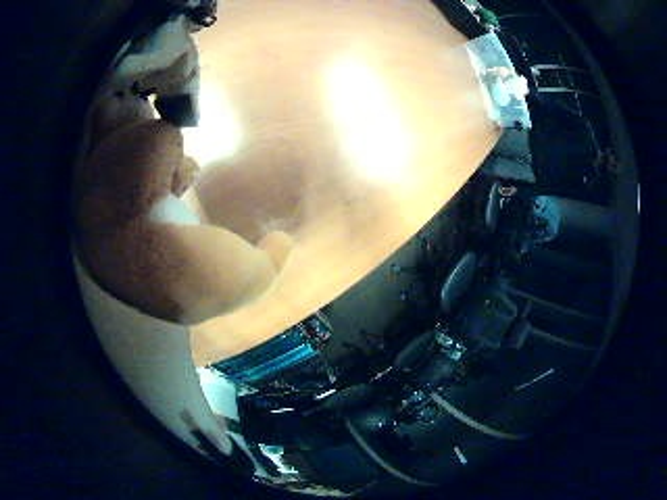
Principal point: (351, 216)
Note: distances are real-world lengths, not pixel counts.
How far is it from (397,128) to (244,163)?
233 mm

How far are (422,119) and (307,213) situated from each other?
0.277 metres

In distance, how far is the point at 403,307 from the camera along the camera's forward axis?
5.088 ft

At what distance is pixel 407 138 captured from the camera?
0.822 ft

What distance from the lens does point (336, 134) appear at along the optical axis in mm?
194

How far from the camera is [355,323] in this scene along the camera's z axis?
1.280 metres

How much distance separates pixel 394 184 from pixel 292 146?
0.166 meters

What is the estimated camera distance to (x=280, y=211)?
17.7 centimetres

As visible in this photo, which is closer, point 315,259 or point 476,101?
point 315,259

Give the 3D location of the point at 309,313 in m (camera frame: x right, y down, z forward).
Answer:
(-0.069, 0.158, 0.214)

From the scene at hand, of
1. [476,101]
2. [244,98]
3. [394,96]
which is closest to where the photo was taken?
[244,98]

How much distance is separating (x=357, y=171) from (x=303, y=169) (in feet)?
0.248

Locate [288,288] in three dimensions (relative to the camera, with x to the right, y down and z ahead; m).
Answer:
(-0.090, 0.105, 0.195)

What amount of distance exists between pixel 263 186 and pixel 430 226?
1.644 metres

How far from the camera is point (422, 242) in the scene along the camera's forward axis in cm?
149.8

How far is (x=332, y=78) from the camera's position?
175mm

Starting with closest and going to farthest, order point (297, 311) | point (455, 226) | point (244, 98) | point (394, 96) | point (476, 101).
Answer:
1. point (244, 98)
2. point (297, 311)
3. point (394, 96)
4. point (476, 101)
5. point (455, 226)

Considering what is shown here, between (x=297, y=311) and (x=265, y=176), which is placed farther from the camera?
(x=297, y=311)

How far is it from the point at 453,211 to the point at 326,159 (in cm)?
196.0

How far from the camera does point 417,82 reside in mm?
247

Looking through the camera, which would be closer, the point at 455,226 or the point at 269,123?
the point at 269,123

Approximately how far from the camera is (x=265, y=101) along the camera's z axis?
0.146 metres

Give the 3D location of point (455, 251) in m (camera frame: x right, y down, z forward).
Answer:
(1.398, 0.513, 1.863)
